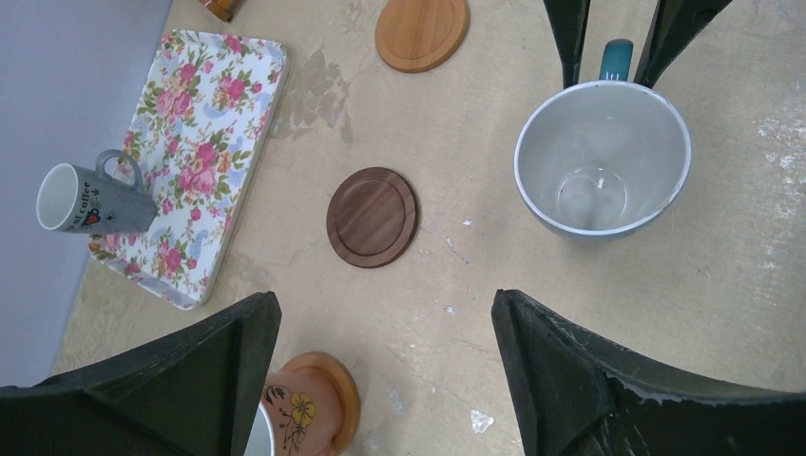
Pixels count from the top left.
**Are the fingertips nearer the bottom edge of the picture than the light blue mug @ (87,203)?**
Yes.

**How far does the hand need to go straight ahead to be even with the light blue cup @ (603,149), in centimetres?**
Along the gripper's pointing direction, the light blue cup @ (603,149) lies ahead of the fingertips by 13.9 cm.

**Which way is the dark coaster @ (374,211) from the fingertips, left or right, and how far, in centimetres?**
For the fingers to line up with the dark coaster @ (374,211), the hand should shift 2.3 cm to the left.

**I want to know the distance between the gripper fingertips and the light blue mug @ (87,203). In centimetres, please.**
The light blue mug @ (87,203) lies roughly 40.1 cm from the fingertips.

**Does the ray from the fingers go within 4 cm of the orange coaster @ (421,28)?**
yes

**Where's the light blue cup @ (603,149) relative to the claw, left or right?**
In the photo, the light blue cup @ (603,149) is found to the right of the gripper.

